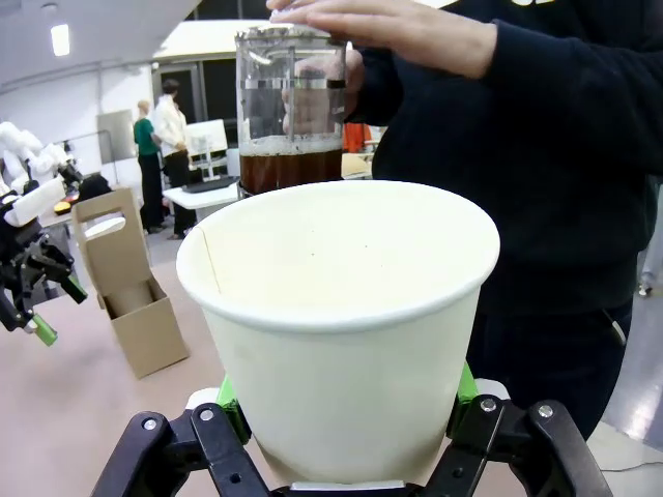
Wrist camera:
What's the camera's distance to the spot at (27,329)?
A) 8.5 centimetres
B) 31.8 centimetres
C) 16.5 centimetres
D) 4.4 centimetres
B
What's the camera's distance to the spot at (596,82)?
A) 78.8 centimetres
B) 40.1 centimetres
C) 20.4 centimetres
C
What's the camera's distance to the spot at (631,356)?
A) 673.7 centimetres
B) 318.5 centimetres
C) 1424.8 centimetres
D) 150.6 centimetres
D
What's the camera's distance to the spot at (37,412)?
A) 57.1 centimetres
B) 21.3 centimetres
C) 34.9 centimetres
C
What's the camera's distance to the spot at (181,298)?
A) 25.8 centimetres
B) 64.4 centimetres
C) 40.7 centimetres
B
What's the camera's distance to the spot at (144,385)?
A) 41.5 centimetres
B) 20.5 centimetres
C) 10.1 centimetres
A
